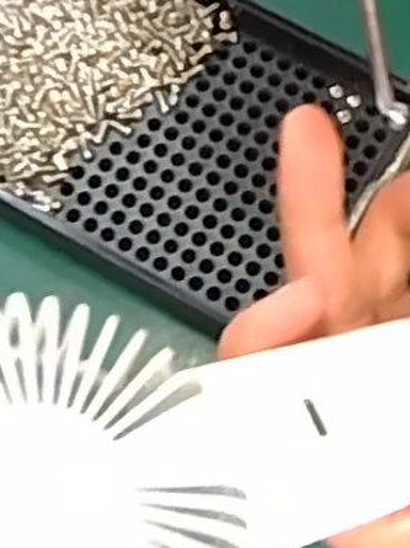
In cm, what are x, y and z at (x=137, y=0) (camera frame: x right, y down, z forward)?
(-2.0, -8.1, 26.5)

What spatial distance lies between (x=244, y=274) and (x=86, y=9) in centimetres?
9.4

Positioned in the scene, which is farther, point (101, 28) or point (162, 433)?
point (101, 28)

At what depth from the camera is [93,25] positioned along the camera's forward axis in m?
0.263

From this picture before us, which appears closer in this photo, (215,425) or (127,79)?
(215,425)

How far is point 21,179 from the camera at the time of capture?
0.841ft

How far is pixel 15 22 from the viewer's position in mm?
265

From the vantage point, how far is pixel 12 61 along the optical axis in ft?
0.860

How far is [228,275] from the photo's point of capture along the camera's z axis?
245 mm

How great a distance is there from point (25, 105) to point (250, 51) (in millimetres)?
70

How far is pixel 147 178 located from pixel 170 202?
0.011 meters

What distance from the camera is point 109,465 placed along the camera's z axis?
135 millimetres

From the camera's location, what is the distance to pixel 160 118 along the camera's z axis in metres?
0.261

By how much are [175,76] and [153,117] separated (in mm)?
14

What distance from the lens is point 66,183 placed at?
0.842 ft

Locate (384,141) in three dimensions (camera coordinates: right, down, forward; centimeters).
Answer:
(5.3, -3.9, 25.4)

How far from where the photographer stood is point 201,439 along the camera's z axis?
0.473 feet

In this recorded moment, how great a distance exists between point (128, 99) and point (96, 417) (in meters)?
0.144

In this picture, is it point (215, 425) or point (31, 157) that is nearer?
point (215, 425)

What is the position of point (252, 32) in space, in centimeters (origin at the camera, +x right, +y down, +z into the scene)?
(1.5, -7.3, 26.9)
